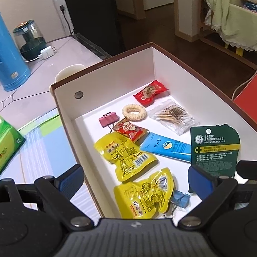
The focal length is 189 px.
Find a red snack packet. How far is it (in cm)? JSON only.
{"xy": [150, 92], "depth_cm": 43.4}
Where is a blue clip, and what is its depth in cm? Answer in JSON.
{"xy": [180, 198], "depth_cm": 28.8}
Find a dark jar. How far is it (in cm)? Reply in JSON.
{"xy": [31, 39], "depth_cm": 64.8}
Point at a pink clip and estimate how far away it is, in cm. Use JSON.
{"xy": [109, 119], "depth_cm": 41.0}
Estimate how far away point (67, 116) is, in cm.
39.3
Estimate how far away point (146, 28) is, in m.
2.327
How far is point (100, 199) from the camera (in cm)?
24.1
